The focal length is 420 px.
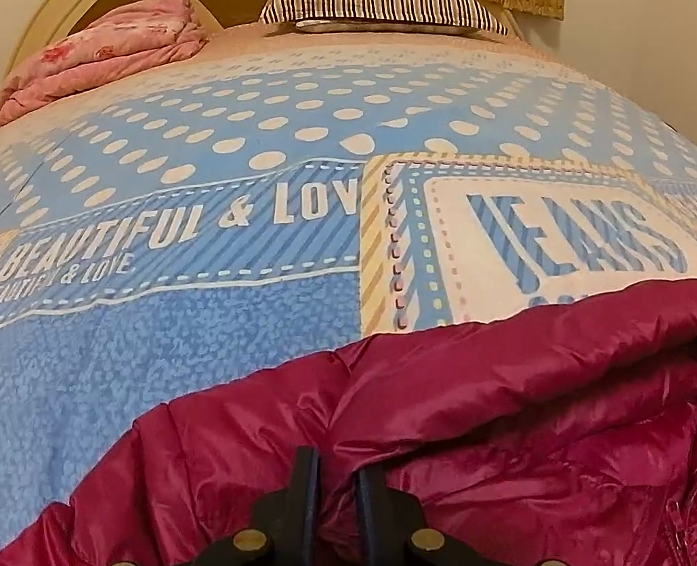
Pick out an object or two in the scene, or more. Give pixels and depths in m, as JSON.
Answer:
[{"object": "magenta puffer jacket", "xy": [564, 445], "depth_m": 0.113}, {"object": "striped pillow", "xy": [382, 7], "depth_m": 0.910}, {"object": "blue blanket", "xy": [192, 372], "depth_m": 0.167}]

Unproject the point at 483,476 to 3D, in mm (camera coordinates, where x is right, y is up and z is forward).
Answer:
(38, -52, 102)

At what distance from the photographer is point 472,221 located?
0.832ft

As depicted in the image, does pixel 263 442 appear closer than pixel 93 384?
Yes

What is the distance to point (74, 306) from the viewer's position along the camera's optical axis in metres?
0.199

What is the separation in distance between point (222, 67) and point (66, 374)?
669 millimetres

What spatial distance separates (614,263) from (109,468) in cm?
28.3

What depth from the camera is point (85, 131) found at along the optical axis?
46.5 centimetres

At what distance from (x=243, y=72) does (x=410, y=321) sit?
1.906 feet

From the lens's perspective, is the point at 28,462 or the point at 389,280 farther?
the point at 389,280

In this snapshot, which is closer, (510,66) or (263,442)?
(263,442)

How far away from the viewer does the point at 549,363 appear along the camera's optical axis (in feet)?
0.353

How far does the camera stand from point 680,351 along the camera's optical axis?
0.418ft

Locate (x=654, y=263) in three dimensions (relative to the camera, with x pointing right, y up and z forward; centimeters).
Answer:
(21.1, 2.3, 23.3)

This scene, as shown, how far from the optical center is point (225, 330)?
0.185 metres

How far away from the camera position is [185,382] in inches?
6.43

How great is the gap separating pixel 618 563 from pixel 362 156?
0.305 m

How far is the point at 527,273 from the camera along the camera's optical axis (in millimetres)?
217
